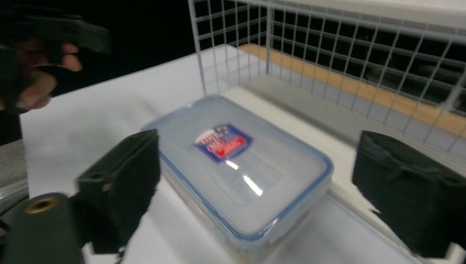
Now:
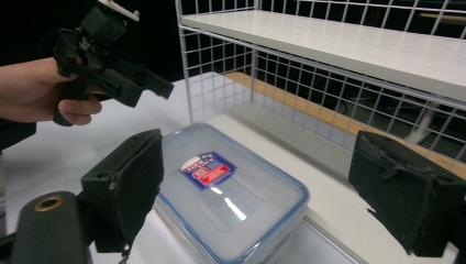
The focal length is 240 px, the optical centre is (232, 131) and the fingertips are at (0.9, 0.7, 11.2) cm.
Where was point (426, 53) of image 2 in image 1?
out of view
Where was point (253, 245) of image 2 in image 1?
[273, 220]
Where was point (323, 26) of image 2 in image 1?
out of view
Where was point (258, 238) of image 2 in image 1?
[279, 212]
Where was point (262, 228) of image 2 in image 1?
[281, 202]
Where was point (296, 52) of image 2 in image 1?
[317, 4]
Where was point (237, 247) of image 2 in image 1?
[256, 220]
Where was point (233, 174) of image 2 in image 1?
[250, 146]
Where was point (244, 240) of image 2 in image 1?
[263, 214]
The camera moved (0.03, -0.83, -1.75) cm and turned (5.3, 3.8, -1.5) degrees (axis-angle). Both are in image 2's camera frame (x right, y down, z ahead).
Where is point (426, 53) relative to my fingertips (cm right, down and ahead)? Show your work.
Same point in image 1: out of view, so can't triangulate
Depth by eye: about 19.9 cm
Right of the camera: about 16.3 cm
Down from the camera: about -6.6 cm
Offset = (right, down, depth) - fingertips = (16.3, -6.6, 19.9) - (0.9, 0.7, 11.2) = (15.4, -7.3, 8.7) cm
If I closed now, would that point be between the fingertips? no
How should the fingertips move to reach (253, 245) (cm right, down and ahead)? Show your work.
Same point in image 1: (273, 220)
Lens distortion: small
With the camera's turn undone = (273, 220) rotated by (-5.3, -3.8, 1.5) degrees = (255, 246)
Disparity in x = 255 - 253 = 2 px, too small to triangulate
Depth by eye: about 19.4 cm
Right of the camera = (x - centre x) * depth / focal length = (253 - 232) * 19.4 / 240 = 1.7 cm
Down from the camera = (y - centre y) * depth / focal length = (245 - 131) * 19.4 / 240 = 9.2 cm
Offset = (right, down, depth) - fingertips = (1.7, 9.2, 19.4) - (0.9, 0.7, 11.2) = (0.8, 8.5, 8.2) cm
If I closed now, would that point be between the fingertips? no
